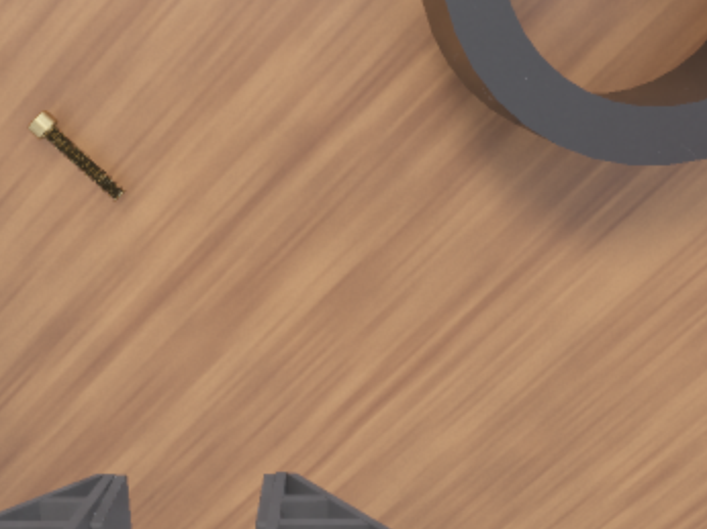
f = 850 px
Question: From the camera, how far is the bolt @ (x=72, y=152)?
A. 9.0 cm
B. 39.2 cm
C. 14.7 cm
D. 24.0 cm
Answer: D

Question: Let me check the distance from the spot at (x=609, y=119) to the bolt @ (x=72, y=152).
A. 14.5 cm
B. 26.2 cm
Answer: A

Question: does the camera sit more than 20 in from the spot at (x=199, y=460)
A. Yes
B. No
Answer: B

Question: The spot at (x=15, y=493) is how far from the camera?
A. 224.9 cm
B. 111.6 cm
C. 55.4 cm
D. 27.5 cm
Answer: D

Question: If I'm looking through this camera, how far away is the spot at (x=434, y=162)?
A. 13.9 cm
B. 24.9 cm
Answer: B

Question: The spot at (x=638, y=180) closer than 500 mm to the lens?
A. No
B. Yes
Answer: B

